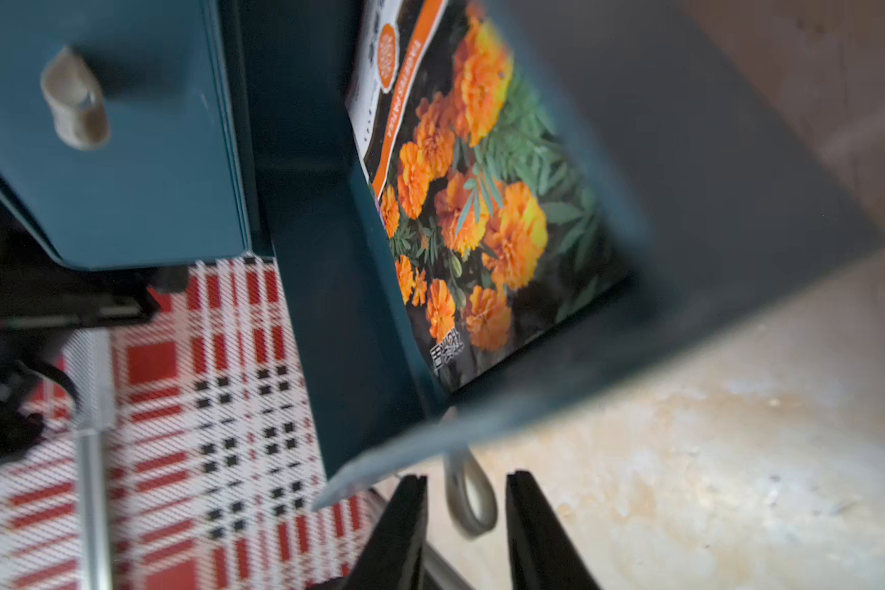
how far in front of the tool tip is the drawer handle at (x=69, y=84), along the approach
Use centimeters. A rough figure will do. 5 centimeters
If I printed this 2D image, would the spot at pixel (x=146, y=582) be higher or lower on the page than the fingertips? Lower
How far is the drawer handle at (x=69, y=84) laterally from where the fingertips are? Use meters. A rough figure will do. Left: 0.11 meters
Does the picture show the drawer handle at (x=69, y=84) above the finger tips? Yes
